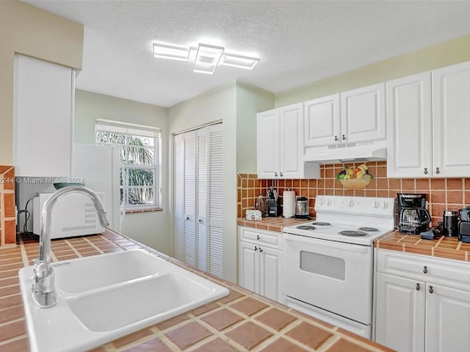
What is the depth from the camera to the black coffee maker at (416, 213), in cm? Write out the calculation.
Edge pixels: (414, 193), (414, 234)
Actual size across the view ≈ 32.2 cm
Size in the image = 234 - 193 = 41 px
Focal length ≈ 270 px
Depth = focal length · actual size / size in the image = 270 · 32.2 / 41 = 212.0 cm
